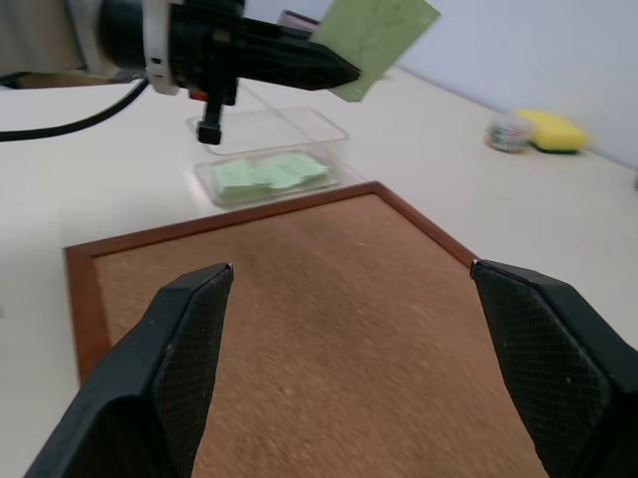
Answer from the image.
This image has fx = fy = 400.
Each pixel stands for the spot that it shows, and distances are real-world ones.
What's the straight distance from the spot at 295,152 over to the spot at 373,218?
=> 13.9 centimetres or so.
Report the depth value at the spot at 250,277.
=> Close to 28.5 centimetres.
Distance of the spot at 424,256 relative to the spot at 178,329?
=> The distance is about 28.2 centimetres.
What depth would a depth sensor at the camera report for the spot at 295,152?
=> Estimated at 45.1 centimetres.
How far back from the lens is the spot at 542,425?
=> 7.1 centimetres from the camera.
Estimate the camera's range to the spot at 512,338.
=> Its depth is about 8.2 centimetres.
the depth at the spot at 178,329?
=> About 6.7 centimetres.
